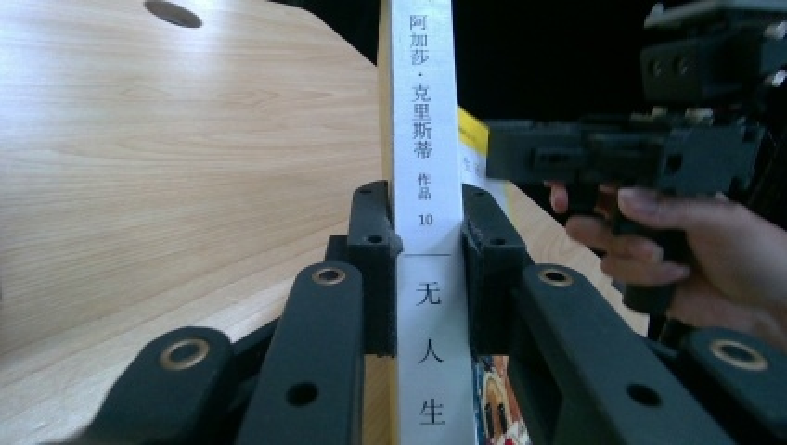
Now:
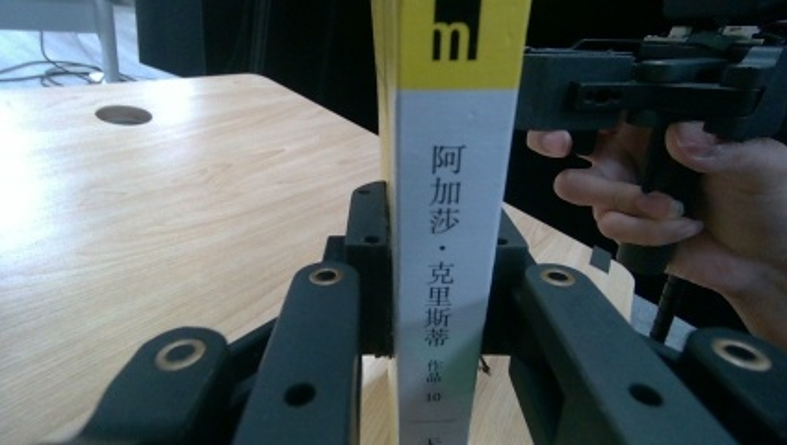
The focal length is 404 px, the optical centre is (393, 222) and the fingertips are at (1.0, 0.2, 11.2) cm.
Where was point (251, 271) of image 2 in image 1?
[293, 208]
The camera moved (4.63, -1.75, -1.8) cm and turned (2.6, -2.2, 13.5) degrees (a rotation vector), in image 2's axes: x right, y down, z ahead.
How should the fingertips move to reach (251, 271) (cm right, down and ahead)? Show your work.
In image 1: (293, 208)
Lens distortion: small
Without the rotation = (293, 208) rotated by (-2.6, 2.2, -13.5) degrees = (311, 248)
Shift in x = 311 − 251 = 60 px
Pixels from centre = 311 − 393 = -82 px
Depth = (focal length × move right − pixels from centre × move ahead) ÷ shift = (404 × 4.63 − (-82) × (-1.8)) ÷ 60 = (1870.52 − 147.6) ÷ 60 = 1722.92 ÷ 60 = 28.7 cm
Right of the camera = (x − centre x) × depth ÷ focal length = (251 − 393) × 28.7 ÷ 404 = -10.1 cm
Down from the camera = (y − centre y) × depth ÷ focal length = (271 − 222) × 28.7 ÷ 404 = 3.5 cm
Offset = (right, down, depth) − fingertips = (-10.1, 3.5, 28.7) − (1.0, 0.2, 11.2) = (-11.1, 3.3, 17.5) cm
If I closed now, would that point be between the fingertips? no
